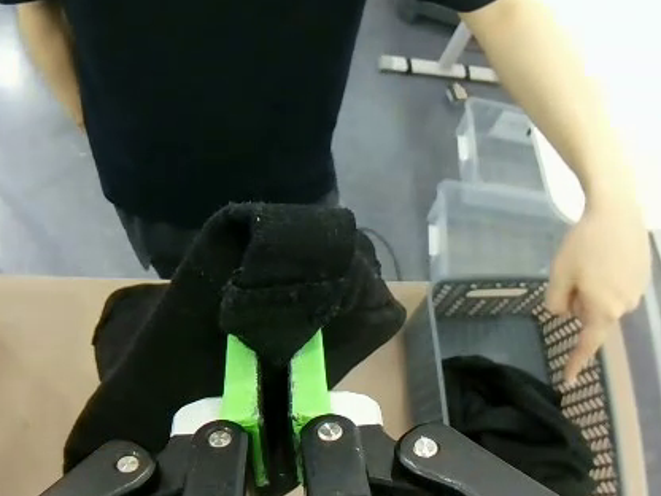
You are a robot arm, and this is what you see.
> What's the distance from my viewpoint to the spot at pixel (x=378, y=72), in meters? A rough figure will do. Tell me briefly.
I'd estimate 2.1 m.
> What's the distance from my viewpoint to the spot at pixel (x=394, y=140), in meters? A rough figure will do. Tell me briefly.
I'd estimate 2.0 m.
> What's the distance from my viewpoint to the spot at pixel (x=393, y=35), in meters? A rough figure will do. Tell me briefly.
I'd estimate 2.2 m.
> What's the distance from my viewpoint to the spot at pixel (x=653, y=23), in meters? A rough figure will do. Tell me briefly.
I'd estimate 1.2 m.
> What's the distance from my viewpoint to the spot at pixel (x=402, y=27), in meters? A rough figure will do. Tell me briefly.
I'd estimate 2.3 m.
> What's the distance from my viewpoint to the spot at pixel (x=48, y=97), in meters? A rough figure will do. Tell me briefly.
I'd estimate 1.8 m.
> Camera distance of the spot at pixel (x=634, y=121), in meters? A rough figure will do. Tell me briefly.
About 1.0 m from the camera.
